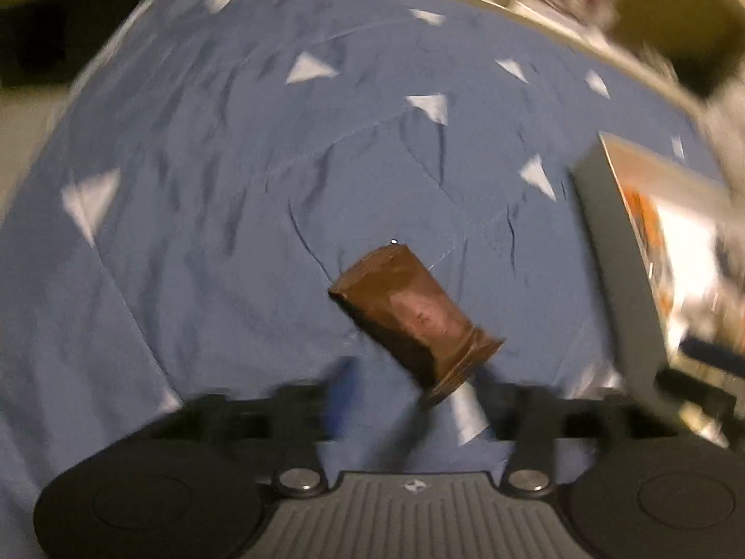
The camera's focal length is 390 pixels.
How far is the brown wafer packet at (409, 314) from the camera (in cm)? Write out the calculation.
True size ~ 8.5 cm
Edge pixels: (358, 260), (467, 376)
Size in the image = sqrt((467 - 358)**2 + (376 - 260)**2) = 159 px
Depth = focal length * true size / size in the image = 390 * 8.5 / 159 = 20.8 cm
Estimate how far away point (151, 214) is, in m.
0.171
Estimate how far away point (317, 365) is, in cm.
17.8
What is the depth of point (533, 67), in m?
0.388
